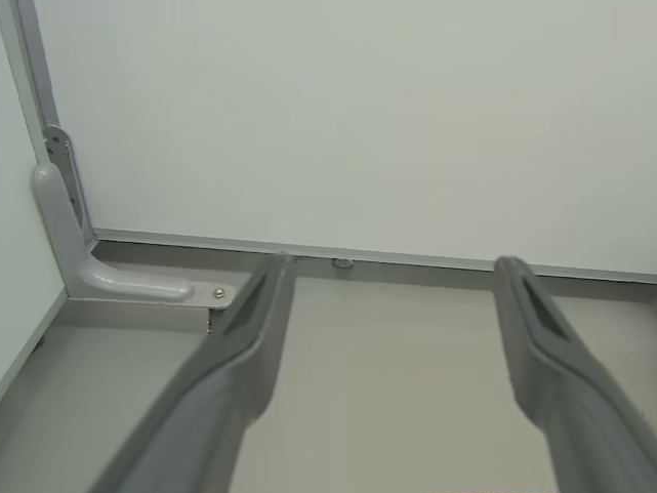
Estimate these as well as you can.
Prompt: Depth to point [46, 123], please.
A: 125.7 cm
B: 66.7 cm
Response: B

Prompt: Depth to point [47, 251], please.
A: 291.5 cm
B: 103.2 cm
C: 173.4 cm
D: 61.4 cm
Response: D

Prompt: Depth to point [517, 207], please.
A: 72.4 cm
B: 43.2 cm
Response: A

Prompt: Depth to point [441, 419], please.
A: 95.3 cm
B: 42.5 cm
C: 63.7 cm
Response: C

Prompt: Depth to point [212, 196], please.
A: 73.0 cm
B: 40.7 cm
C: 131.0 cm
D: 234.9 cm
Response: A

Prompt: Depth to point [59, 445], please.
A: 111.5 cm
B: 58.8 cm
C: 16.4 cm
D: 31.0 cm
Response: B

